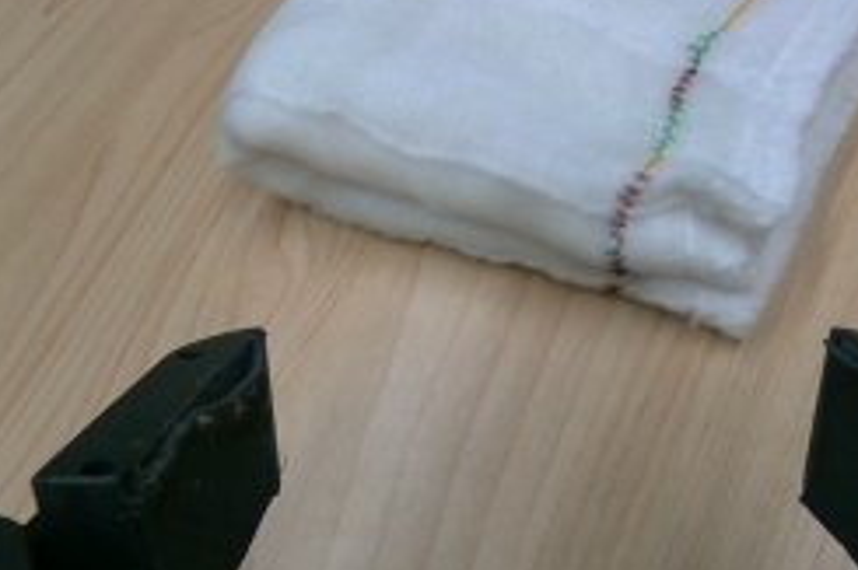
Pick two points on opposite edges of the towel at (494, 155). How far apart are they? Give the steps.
Physical span ≈ 14.0 cm
Endpoints: (222, 155), (831, 155)
Span in the image = 831 - 222 = 609 px
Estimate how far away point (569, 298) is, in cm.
16.8
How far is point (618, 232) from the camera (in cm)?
15.3
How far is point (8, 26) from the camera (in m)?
0.251
